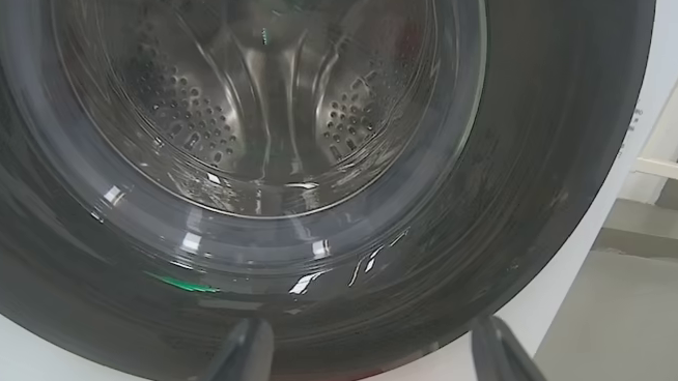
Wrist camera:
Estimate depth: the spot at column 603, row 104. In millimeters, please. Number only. 329
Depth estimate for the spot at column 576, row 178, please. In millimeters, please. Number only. 349
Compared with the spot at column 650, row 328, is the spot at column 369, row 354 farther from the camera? no
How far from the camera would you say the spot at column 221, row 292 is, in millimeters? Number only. 409
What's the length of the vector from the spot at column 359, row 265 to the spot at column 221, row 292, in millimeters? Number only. 116
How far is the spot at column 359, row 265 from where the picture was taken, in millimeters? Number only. 420
